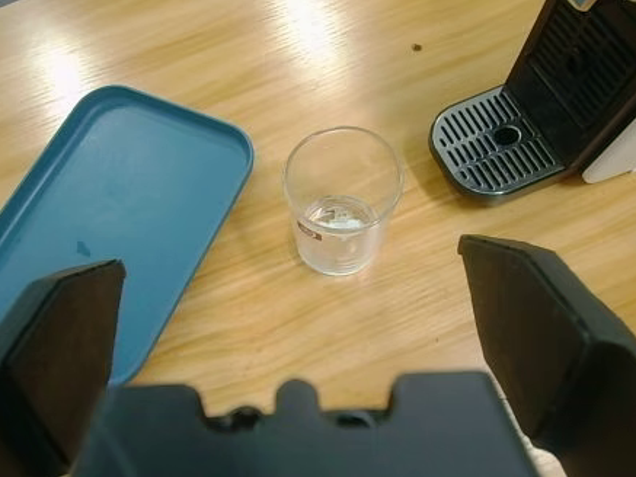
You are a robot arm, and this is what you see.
Prompt: If the robot shifts sideways to the camera's right, does it go away from or toward the grate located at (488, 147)?
A. toward B. away from
Response: A

Prompt: If this photo were printed and then turned round through a full circle, which side would the grate be on, right or left?
A. right B. left
Response: A

Prompt: If a hook dragged the tray located at (138, 178) horizontally until it reached the nearer side edge of the picture, would it move left or right?
A. right B. left
Response: B

